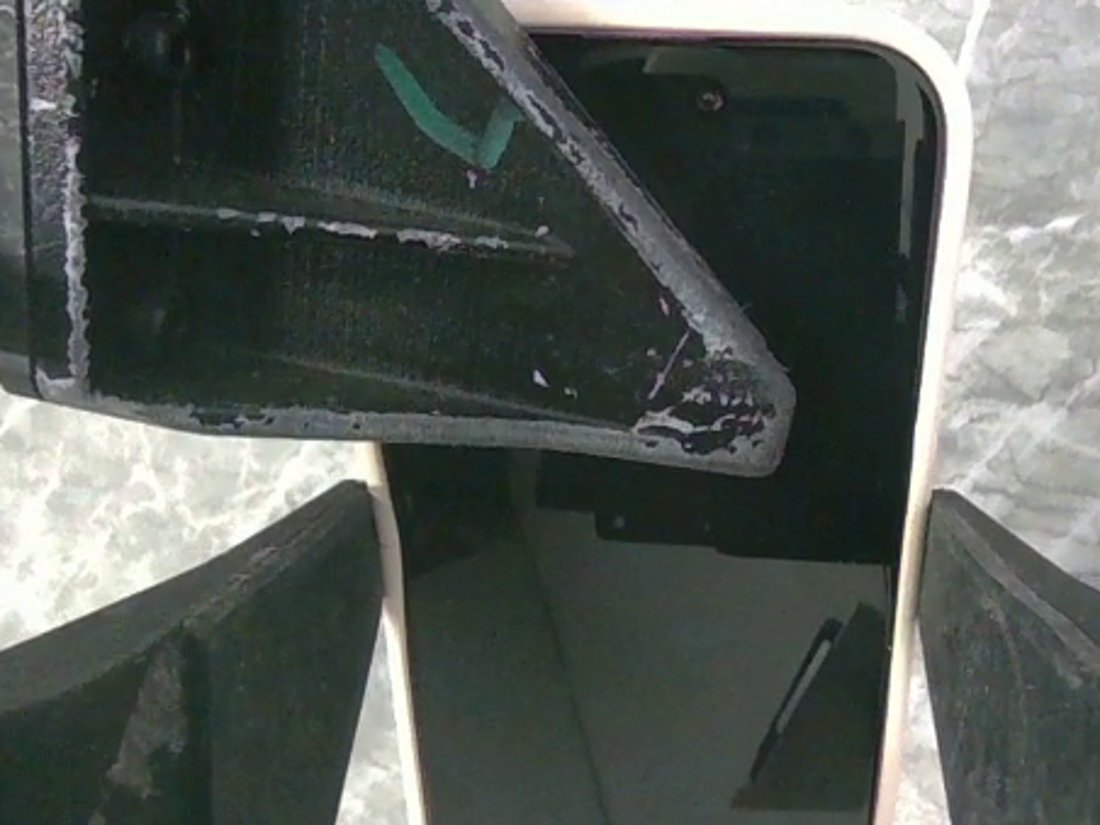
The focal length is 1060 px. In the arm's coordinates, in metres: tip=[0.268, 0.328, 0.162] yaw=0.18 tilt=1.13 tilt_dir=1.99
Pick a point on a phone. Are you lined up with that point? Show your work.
Phone: pixel (653, 614)
Going straight down, the gripper lands at: (650, 512)
Offset right in the image ≈ -0.001 m
Offset up in the image ≈ -0.014 m
Image right, in the arm's axes = (cos(yaw), sin(yaw)) = (cos(0.18), sin(0.18)) = (0.984, 0.179)
Image up, in the arm's axes = (-sin(yaw), cos(yaw)) = (-0.179, 0.984)
Move = offset right · image right + offset up · image up = -0.001 · (0.984, 0.179) + (-0.014) · (-0.179, 0.984) = (0.002, -0.014) m
Target = tip + move = (0.268, 0.328) + (0.002, -0.014) = (0.270, 0.314) m
Distance to move = √(0.002² + (-0.014)²) = 0.014 m
Lined up (within 0.02 m)? 0.014 < 0.02, so yes
